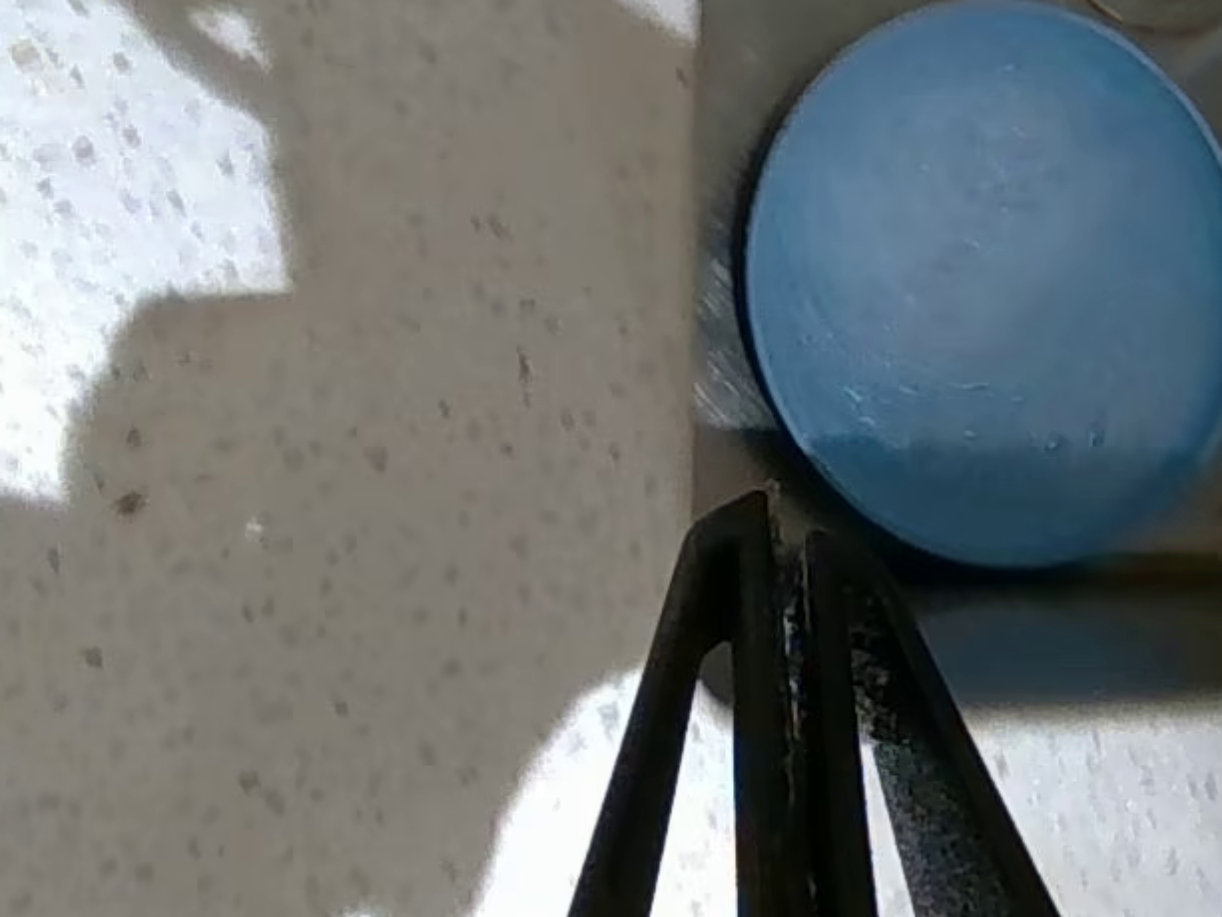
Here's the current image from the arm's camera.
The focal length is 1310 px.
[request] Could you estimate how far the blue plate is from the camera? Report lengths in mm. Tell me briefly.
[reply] Roughly 469 millimeters.
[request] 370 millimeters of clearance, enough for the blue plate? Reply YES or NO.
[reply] YES
